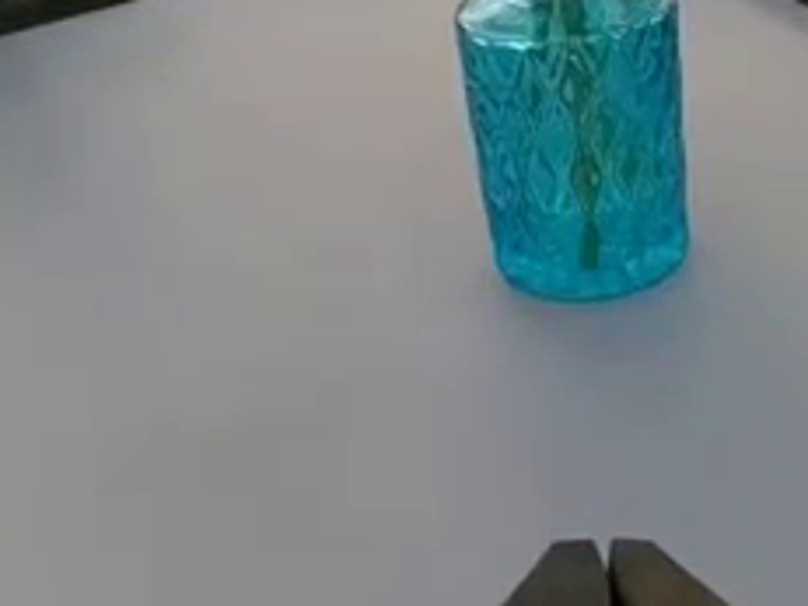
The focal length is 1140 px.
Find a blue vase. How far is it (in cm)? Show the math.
Pixel: (568, 29)
Edge pixels: (469, 117), (680, 84)
Size in the image = √((680 − 469)² + (117 − 84)²) = 214 px
True size ≈ 6.3 cm
Depth = focal length × true size / size in the image = 1140 × 6.3 / 214 = 33.6 cm
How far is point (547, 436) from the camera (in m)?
0.309
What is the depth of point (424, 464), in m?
0.306
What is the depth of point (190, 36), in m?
0.598
